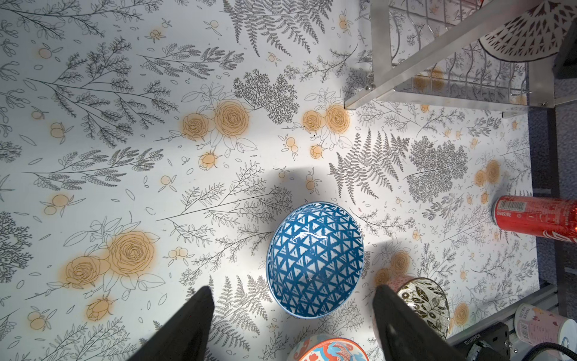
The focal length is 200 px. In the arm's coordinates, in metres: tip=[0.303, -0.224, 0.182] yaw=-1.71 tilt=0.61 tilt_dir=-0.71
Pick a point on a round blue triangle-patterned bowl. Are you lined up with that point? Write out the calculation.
Round blue triangle-patterned bowl: at (315, 256)
Where the gripper would land, going straight down: (244, 228)
Offset right in the image: about 0.092 m
Offset up in the image: about -0.039 m
Image right, in the arm's axes = (cos(yaw), sin(yaw)) = (cos(-1.71), sin(-1.71)) = (-0.139, -0.990)
Image up, in the arm's axes = (-sin(yaw), cos(yaw)) = (0.990, -0.139)
Move = offset right * image right + offset up * image up = 0.092 * (-0.139, -0.990) + (-0.039) * (0.990, -0.139) = (-0.051, -0.086) m
New position = tip + move = (0.303, -0.224) + (-0.051, -0.086) = (0.252, -0.310) m
Distance to move = sqrt((-0.051)^2 + (-0.086)^2) = 0.100 m
Lined up (within 0.02 m)? 0.100 >= 0.02, so no
